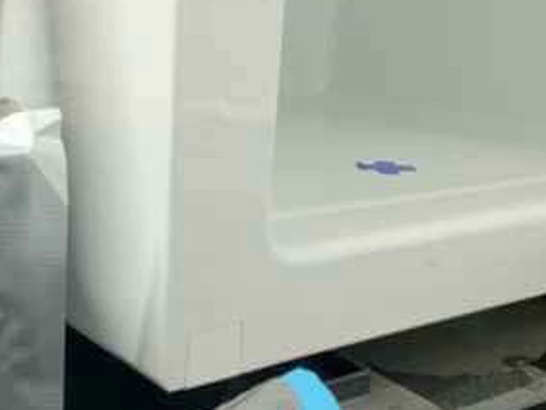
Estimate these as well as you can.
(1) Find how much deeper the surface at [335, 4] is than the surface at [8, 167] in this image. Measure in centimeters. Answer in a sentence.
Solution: Taking the surface at [8, 167] as the reference, the surface at [335, 4] is farther away by 38.4 centimeters.
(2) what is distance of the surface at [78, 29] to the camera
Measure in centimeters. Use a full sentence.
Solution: The distance between the camera and the surface at [78, 29] comes out to 23.6 centimeters.
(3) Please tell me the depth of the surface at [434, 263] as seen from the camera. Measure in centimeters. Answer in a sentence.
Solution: The camera is separated from the surface at [434, 263] by 28.1 centimeters.
